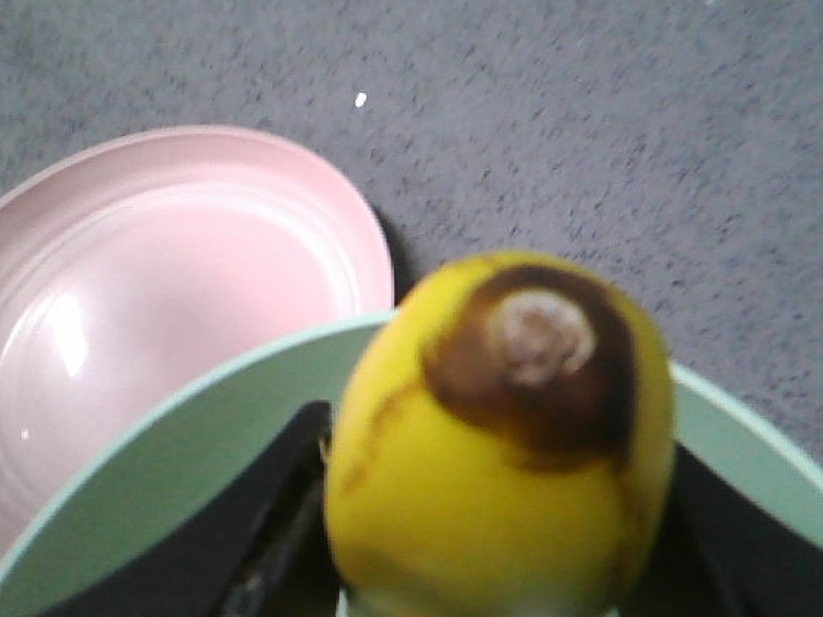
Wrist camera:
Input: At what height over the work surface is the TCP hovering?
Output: I'd estimate 5.3 inches.
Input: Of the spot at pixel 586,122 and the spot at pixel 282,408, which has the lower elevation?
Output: The spot at pixel 586,122 is lower.
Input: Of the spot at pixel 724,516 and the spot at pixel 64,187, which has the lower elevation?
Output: The spot at pixel 64,187 is lower.
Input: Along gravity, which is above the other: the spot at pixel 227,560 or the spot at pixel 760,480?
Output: The spot at pixel 227,560 is higher.
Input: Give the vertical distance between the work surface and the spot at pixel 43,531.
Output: Its height is 3.8 inches.
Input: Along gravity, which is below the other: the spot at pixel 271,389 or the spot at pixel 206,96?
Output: It's the spot at pixel 206,96.
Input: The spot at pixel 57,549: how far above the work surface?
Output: Its height is 3.6 inches.
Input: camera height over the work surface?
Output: It's 9.9 inches up.
